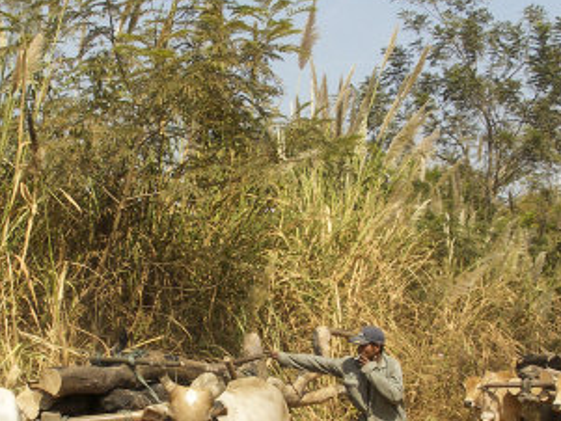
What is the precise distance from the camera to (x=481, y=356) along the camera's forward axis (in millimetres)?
14312

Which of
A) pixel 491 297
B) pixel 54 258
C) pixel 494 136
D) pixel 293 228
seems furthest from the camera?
pixel 494 136

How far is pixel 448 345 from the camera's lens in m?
13.2

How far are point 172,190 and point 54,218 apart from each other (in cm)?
129

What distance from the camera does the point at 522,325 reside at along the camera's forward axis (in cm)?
1581

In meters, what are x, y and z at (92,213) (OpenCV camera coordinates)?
(-1.73, 0.02, 8.94)

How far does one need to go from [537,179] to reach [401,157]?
882cm

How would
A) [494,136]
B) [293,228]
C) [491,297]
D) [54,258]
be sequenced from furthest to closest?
[494,136], [491,297], [293,228], [54,258]

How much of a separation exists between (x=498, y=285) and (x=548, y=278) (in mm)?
3276

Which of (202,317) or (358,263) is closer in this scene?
(202,317)

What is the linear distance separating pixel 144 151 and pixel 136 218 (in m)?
0.65

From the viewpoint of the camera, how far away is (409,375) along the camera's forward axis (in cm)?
1234

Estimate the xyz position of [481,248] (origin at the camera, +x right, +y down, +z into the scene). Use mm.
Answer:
(3002, 588, 15194)

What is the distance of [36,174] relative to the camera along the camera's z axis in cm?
802

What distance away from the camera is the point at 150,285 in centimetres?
926

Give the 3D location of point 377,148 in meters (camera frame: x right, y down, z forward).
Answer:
(1.30, -0.84, 13.64)

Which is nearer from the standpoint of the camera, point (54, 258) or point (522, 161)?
point (54, 258)

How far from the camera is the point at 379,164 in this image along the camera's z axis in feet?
44.5

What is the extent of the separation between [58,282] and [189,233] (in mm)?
1865

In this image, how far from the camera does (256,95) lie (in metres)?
9.77

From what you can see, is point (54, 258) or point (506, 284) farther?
point (506, 284)

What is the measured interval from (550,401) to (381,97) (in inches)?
359

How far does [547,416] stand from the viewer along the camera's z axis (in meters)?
14.2
